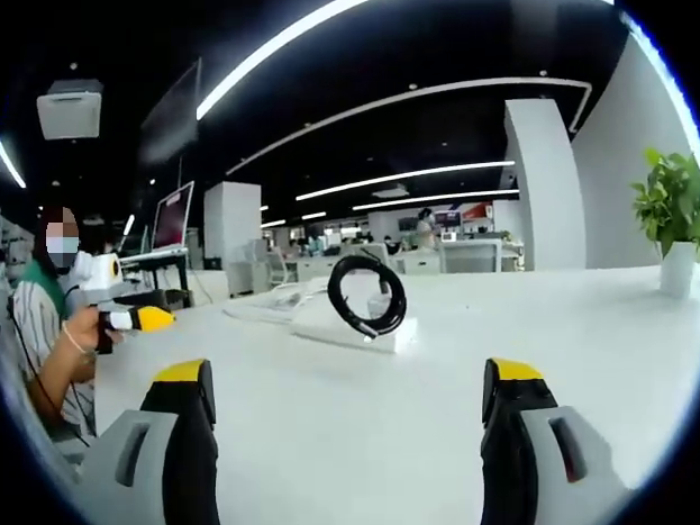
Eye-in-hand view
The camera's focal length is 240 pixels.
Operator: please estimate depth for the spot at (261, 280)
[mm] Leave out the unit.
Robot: 3791
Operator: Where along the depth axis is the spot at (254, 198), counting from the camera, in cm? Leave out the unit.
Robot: 462.1
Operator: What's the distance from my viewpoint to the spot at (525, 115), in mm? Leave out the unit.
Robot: 1793
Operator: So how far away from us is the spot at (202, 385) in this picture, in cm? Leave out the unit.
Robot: 7.7
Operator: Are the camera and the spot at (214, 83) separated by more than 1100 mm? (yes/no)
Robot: yes
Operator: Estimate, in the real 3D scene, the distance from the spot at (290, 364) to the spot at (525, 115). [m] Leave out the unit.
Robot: 3.207
